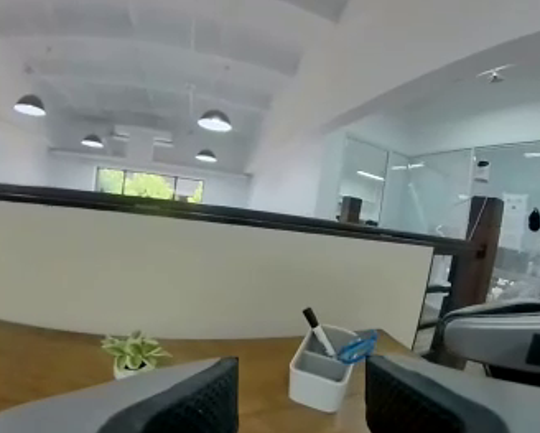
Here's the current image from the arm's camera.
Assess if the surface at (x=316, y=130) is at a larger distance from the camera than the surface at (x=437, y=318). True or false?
True
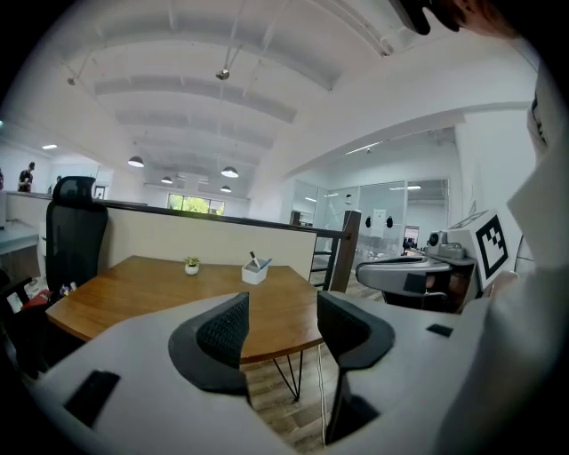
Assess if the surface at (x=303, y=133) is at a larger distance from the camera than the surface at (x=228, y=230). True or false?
True
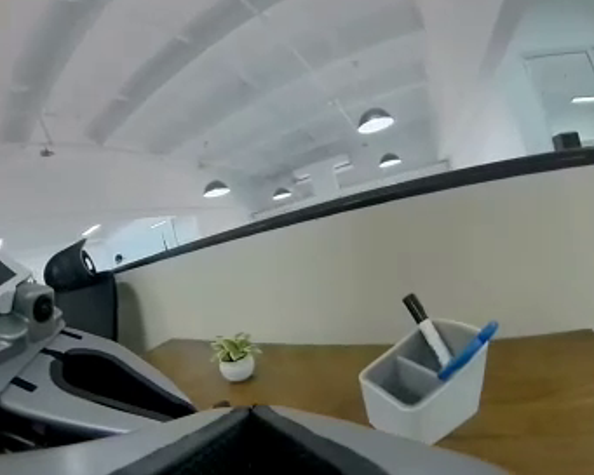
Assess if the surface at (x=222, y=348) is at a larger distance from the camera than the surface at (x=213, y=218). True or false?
False
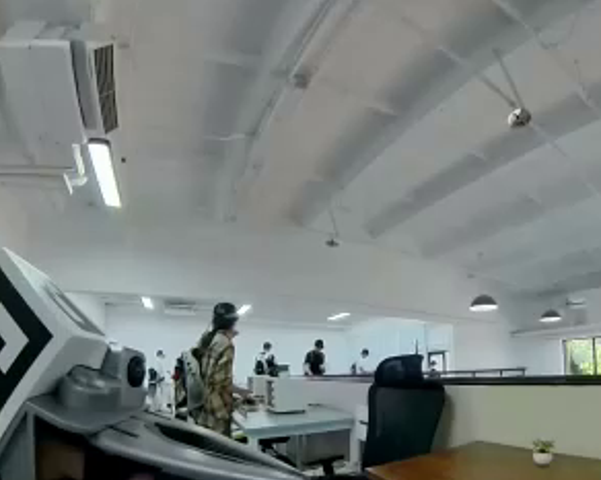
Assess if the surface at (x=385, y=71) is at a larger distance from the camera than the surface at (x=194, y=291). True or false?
False
